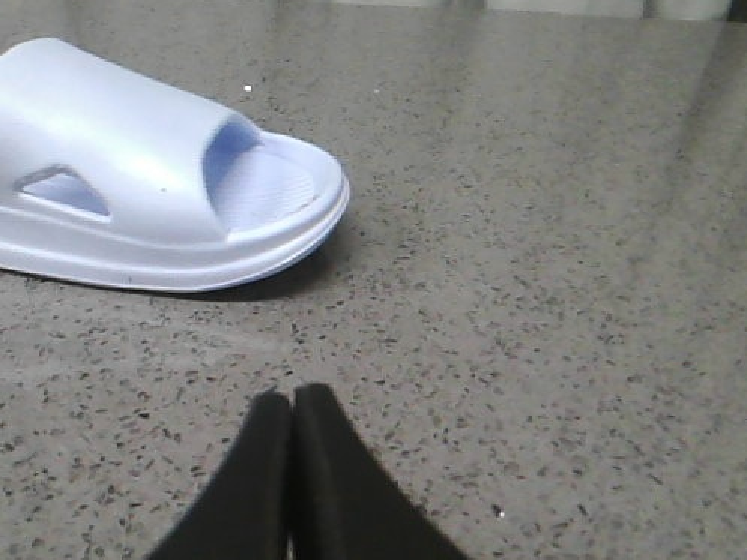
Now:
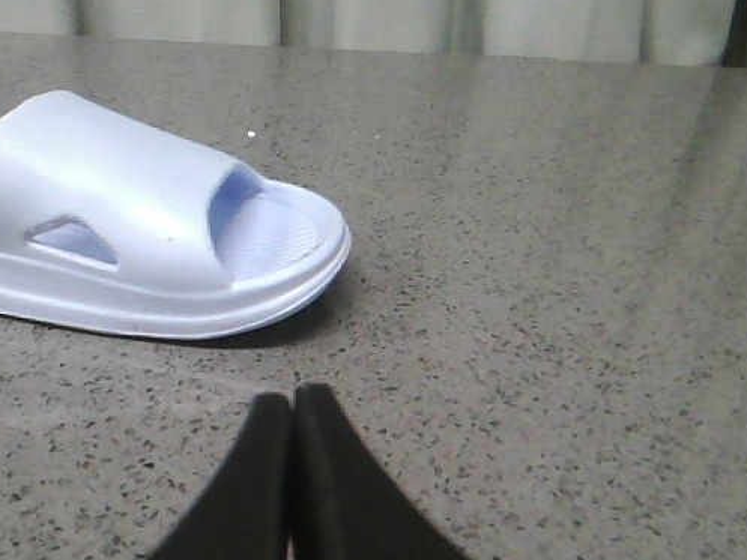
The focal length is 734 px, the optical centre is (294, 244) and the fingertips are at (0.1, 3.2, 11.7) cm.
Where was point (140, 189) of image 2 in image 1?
[133, 139]
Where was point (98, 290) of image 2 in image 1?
[90, 242]
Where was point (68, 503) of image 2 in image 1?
[62, 453]
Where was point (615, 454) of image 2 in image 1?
[617, 404]
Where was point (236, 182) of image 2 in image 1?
[232, 133]
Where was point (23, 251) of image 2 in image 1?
[12, 202]
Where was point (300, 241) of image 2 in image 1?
[297, 193]
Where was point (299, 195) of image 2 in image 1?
[298, 148]
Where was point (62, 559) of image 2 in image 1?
[56, 508]
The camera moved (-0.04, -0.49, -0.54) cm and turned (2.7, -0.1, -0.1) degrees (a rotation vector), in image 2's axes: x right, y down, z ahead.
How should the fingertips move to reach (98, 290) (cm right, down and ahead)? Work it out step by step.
Match in image 1: (90, 242)
Lens distortion: small
Without the rotation = (90, 242) rotated by (-2.7, 0.1, 0.1) degrees = (91, 276)
Parallax in y = 276 - 290 = -14 px
Pixels from centre = 276 - 244 = 32 px
Depth = (focal length × move down - pixels from centre × move ahead) / parallax = (734 × (-0.49) - 32 × (-0.54)) / (-14) = (-359.66 - (-17.28)) / (-14) = -342.38 / (-14) = 24.5 cm
Right of the camera = (x - centre x) × depth / focal length = (98 - 294) × 24.5 / 734 = -6.5 cm
Down from the camera = (y - centre y) × depth / focal length = (290 - 244) × 24.5 / 734 = 1.5 cm
Offset = (right, down, depth) - fingertips = (-6.5, 1.5, 24.5) - (0.1, 3.2, 11.7) = (-6.6, -1.7, 12.8) cm
Between the fingers? no
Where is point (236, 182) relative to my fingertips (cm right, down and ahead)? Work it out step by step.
Match in image 1: (232, 133)
Lens distortion: small
Without the rotation = (232, 133) rotated by (-2.7, 0.1, 0.1) degrees = (234, 168)
Parallax in y = 168 - 182 = -14 px
Pixels from centre = 168 - 244 = -76 px
Depth = (focal length × move down - pixels from centre × move ahead) / parallax = (734 × (-0.49) - (-76) × (-0.54)) / (-14) = (-359.66 - 41.04) / (-14) = -400.7 / (-14) = 28.6 cm
Right of the camera = (x - centre x) × depth / focal length = (236 - 294) × 28.6 / 734 = -2.3 cm
Down from the camera = (y - centre y) × depth / focal length = (182 - 244) × 28.6 / 734 = -2.4 cm
Offset = (right, down, depth) - fingertips = (-2.3, -2.4, 28.6) - (0.1, 3.2, 11.7) = (-2.4, -5.6, 16.9) cm
Between the fingers? no
